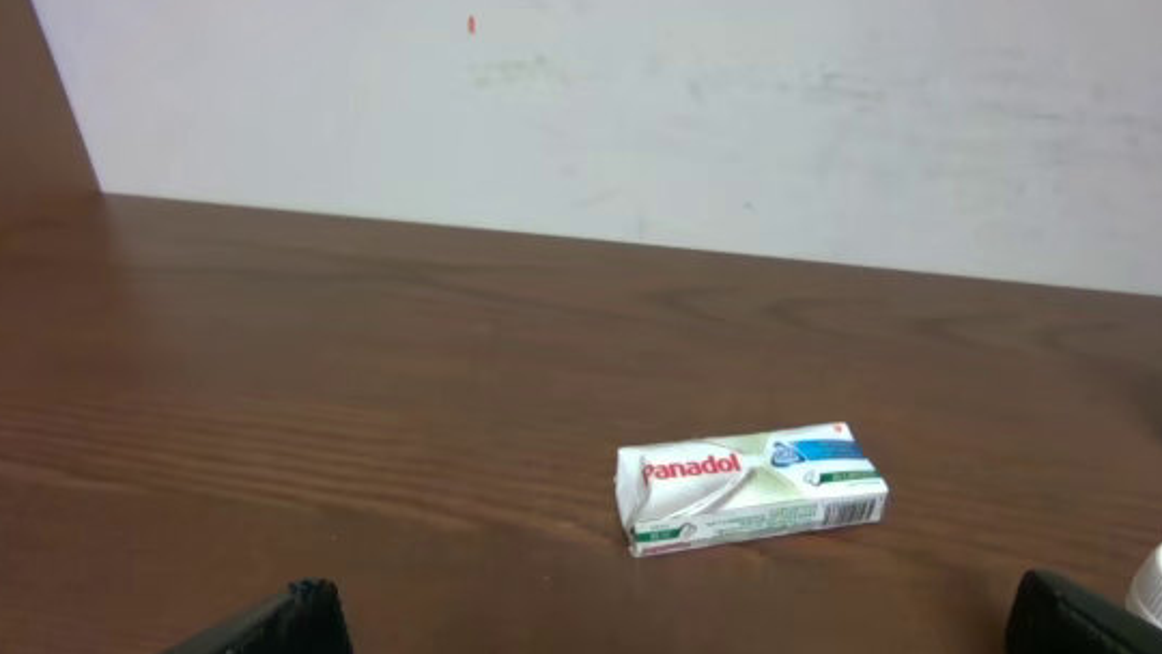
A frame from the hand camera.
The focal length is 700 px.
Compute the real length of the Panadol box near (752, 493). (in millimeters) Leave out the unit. 125
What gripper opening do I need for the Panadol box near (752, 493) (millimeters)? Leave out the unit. 50
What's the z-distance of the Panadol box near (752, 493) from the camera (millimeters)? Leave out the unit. 316
